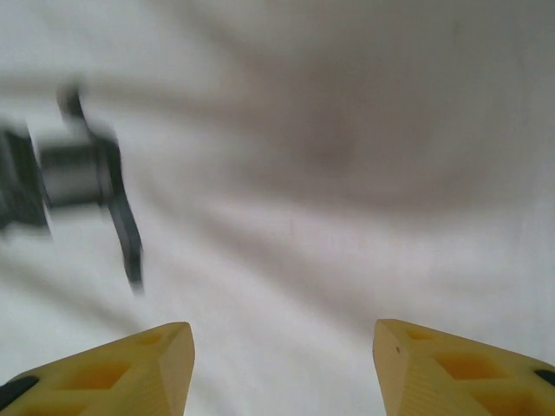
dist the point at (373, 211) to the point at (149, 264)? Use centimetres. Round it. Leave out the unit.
11
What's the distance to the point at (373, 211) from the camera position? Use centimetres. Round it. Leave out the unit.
15
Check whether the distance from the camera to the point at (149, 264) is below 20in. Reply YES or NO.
YES
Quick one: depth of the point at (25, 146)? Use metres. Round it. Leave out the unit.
0.17
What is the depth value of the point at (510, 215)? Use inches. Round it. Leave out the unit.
6
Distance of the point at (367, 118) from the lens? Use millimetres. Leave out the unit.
147
